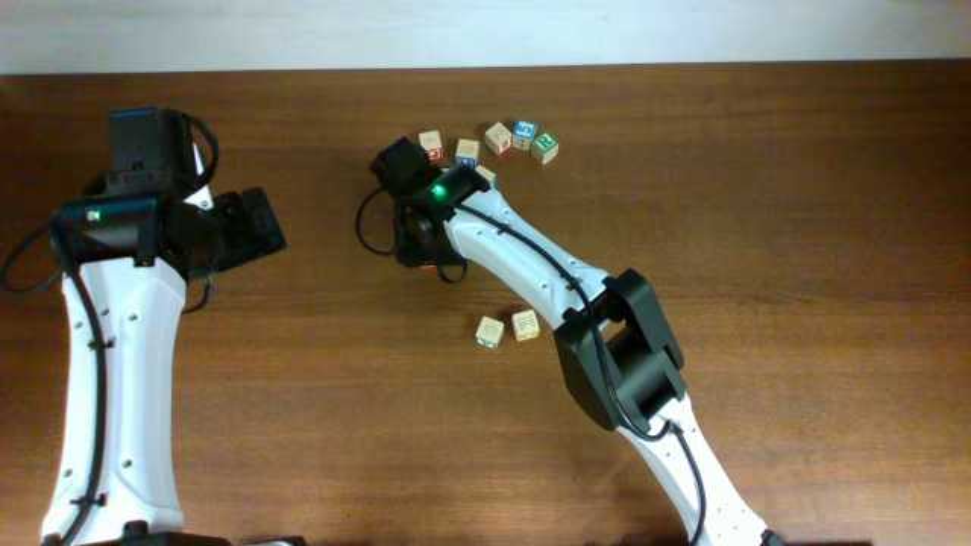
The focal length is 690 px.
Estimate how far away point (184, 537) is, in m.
0.41
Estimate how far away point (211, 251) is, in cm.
60.2
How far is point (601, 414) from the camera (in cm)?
61.3
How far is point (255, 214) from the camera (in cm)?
67.9
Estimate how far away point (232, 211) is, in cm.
65.6
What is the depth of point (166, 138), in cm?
54.7
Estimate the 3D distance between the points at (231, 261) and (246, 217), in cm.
4.4
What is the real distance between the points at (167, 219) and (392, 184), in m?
0.32
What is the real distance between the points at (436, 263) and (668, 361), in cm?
35.8
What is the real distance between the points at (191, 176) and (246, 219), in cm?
9.8
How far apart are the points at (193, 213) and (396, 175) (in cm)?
27.3
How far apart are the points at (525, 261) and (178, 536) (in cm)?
34.9
